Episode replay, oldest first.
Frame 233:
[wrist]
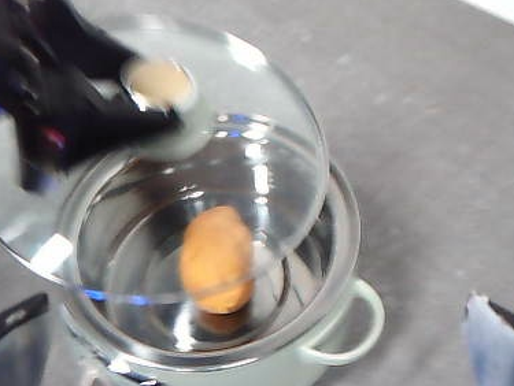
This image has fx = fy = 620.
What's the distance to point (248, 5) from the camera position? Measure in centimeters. approx. 86.0 centimeters
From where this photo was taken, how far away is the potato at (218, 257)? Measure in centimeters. approx. 49.8 centimeters
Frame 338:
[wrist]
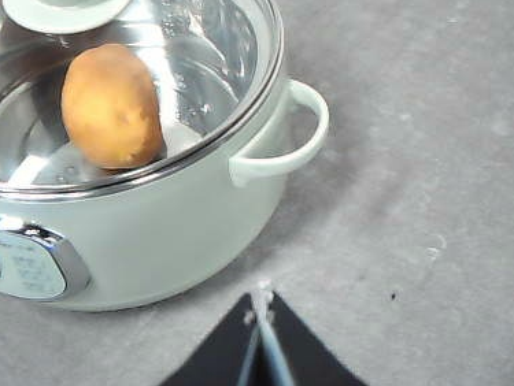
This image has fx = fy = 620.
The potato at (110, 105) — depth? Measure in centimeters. approx. 38.3 centimeters
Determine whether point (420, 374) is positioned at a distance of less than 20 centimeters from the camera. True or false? false
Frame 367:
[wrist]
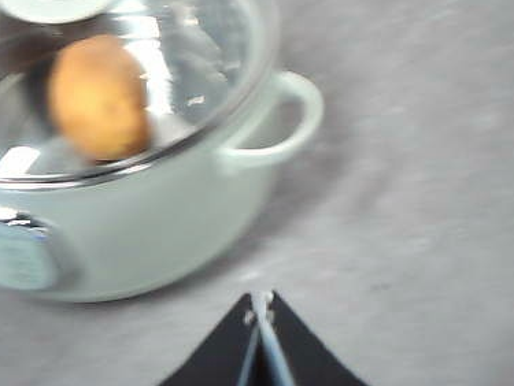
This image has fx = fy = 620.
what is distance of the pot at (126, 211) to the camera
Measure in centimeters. approx. 32.1 centimeters
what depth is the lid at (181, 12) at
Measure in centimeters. approx. 44.1 centimeters
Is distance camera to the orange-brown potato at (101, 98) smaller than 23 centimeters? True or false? false
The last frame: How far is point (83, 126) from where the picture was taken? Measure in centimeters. approx. 38.7 centimeters
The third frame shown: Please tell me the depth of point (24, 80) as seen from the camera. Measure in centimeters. approx. 45.3 centimeters
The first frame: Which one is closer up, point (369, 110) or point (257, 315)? point (257, 315)
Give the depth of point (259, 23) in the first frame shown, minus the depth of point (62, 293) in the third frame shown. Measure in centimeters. 47.5 centimeters
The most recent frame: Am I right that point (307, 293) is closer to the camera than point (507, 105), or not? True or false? true
